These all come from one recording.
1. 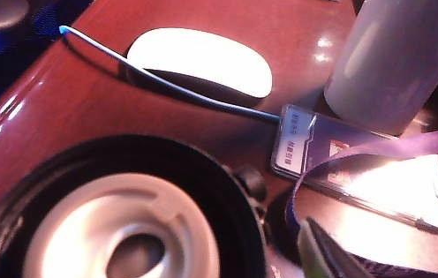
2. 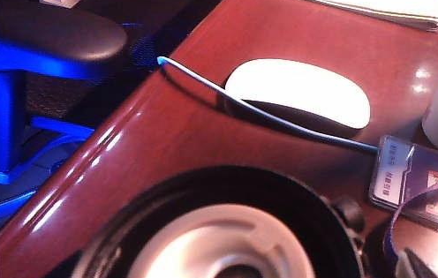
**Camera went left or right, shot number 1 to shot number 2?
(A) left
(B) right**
(A) left

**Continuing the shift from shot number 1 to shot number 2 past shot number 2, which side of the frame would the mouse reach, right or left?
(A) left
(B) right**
(B) right

